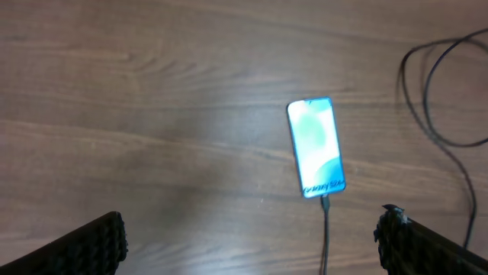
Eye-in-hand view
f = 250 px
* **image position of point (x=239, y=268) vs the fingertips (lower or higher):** lower
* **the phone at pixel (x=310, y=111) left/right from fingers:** 10.8 cm to the right
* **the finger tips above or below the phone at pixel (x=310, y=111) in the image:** below
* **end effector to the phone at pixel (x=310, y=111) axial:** 31.1 cm
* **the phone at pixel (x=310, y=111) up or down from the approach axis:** down
